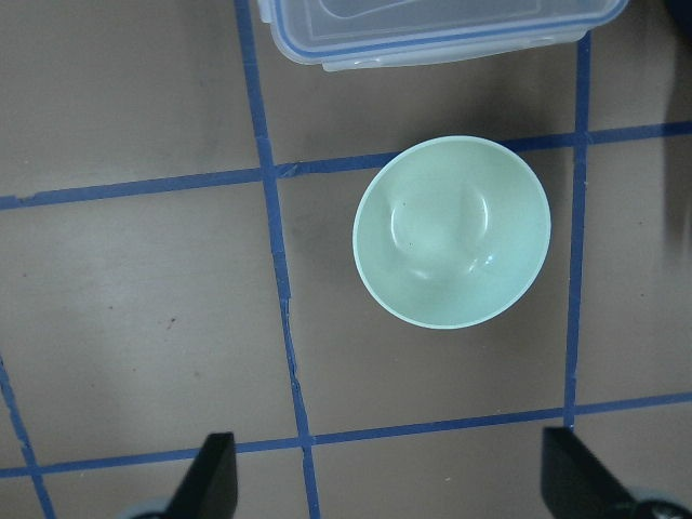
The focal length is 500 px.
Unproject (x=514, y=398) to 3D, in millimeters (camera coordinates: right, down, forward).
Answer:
(150, 124, 452)

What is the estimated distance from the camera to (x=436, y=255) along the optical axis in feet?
1.31

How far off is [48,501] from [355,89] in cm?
46.1

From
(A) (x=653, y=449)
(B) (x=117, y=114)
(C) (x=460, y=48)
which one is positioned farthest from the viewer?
(A) (x=653, y=449)

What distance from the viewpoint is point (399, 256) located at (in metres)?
0.39

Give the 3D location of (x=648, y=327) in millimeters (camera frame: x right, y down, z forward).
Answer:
(262, 57, 435)

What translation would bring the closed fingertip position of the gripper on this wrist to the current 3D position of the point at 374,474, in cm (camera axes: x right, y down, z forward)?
(1.3, 14.2, 31.1)

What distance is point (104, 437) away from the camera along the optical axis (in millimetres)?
445

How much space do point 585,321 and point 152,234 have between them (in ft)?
1.20

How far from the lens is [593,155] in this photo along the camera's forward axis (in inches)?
15.22

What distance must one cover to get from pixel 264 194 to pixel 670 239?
13.07 inches

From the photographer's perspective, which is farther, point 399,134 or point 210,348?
point 210,348

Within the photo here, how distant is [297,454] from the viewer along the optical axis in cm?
46.1

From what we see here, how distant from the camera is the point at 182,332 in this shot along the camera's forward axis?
0.42m

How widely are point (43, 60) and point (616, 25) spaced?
0.41m

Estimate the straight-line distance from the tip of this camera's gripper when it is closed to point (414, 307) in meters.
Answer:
0.22

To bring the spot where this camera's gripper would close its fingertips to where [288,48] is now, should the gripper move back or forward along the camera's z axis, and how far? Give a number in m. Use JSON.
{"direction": "forward", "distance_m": 0.124}

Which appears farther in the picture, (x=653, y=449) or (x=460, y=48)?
(x=653, y=449)

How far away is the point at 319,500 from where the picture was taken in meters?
0.48

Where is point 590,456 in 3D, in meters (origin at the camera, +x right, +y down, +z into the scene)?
(0.061, 0.049, 0.126)

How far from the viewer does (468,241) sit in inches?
15.58

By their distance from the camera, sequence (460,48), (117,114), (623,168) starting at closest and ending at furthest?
(460,48) < (117,114) < (623,168)

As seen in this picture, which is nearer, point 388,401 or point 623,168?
point 623,168

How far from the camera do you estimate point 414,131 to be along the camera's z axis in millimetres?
377

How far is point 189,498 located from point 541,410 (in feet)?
1.36

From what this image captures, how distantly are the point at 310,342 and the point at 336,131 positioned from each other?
0.17 meters

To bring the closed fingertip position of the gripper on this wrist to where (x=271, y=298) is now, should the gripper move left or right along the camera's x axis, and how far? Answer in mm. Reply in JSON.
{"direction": "left", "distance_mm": 74}
